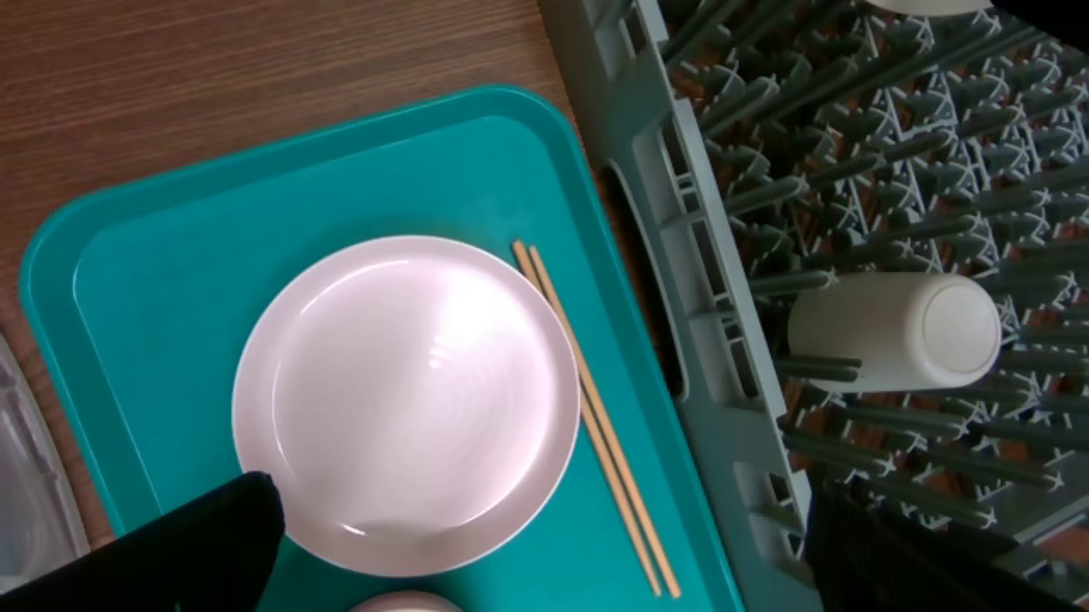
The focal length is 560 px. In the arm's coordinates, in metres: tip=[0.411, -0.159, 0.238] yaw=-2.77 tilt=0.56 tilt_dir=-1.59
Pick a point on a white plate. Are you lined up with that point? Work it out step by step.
White plate: pixel (409, 400)
Where the gripper would land: (449, 388)
Error right in the image ≈ -0.023 m
Error up in the image ≈ -0.006 m
Image right, in the arm's axes = (cos(yaw), sin(yaw)) = (cos(-2.77), sin(-2.77)) = (-0.932, -0.363)
Image up, in the arm's axes = (-sin(yaw), cos(yaw)) = (0.363, -0.932)
Move = error right × image right + error up × image up = -0.023 × (-0.932, -0.363) + (-0.006) × (0.363, -0.932) = (0.019, 0.014) m
New position = tip + move = (0.411, -0.159) + (0.019, 0.014) = (0.430, -0.145) m
Length of the move = √(0.019² + 0.014²) = 0.024 m
Lined up (within 0.02 m)? 0.024 ≥ 0.02, so no
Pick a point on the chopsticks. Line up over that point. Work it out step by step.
Chopsticks: pixel (586, 408)
Where the gripper would land: (449, 388)
Error right in the image ≈ 0.083 m
Error up in the image ≈ -0.013 m
Image right, in the arm's axes = (cos(yaw), sin(yaw)) = (cos(-2.77), sin(-2.77)) = (-0.932, -0.363)
Image up, in the arm's axes = (-sin(yaw), cos(yaw)) = (0.363, -0.932)
Move = error right × image right + error up × image up = 0.083 × (-0.932, -0.363) + (-0.013) × (0.363, -0.932) = (-0.082, -0.018) m
New position = tip + move = (0.411, -0.159) + (-0.082, -0.018) = (0.329, -0.177) m
Length of the move = √((-0.082)² + (-0.018)²) = 0.084 m
Lined up before the move (within 0.02 m)? 0.084 ≥ 0.02, so no
